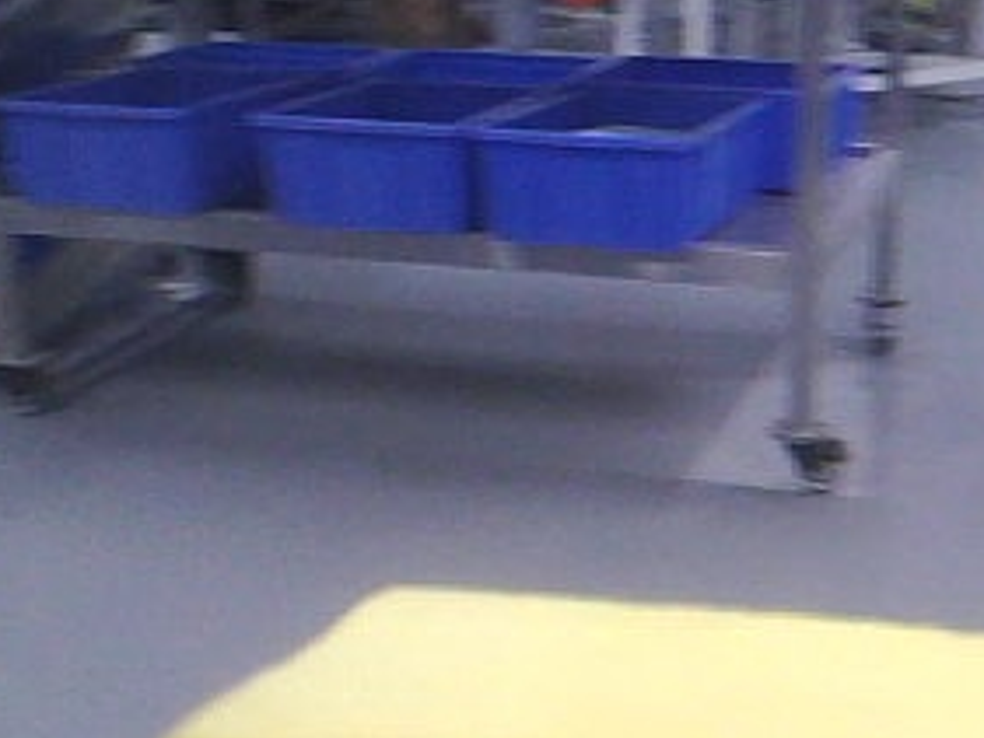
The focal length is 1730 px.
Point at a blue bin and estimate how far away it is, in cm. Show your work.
Position in the image: (590, 166)
Edges: (479, 160), (756, 174)
Size in the image = sqrt((756 - 479)^2 + (174 - 160)^2) = 277 px
Actual size: about 42.9 cm
Distance from the camera = focal length * actual size / size in the image = 1730 * 42.9 / 277 = 267.9 cm
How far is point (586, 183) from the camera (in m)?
2.45
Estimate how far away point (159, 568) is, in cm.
240.9
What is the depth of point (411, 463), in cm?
272.6
